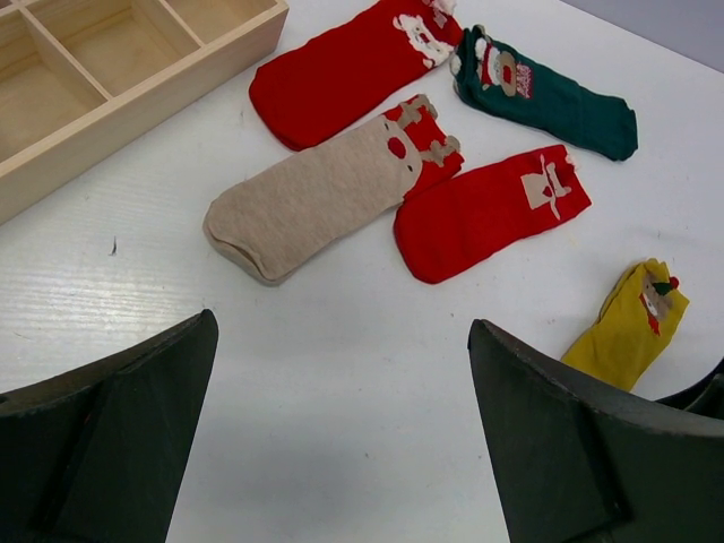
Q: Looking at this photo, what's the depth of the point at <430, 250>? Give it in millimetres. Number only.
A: 396
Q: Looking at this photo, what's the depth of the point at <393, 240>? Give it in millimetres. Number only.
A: 394
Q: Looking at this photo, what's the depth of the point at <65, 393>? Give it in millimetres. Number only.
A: 81
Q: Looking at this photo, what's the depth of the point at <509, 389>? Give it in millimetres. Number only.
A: 110
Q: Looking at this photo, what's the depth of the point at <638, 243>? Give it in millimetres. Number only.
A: 529
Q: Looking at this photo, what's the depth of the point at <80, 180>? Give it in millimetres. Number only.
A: 305
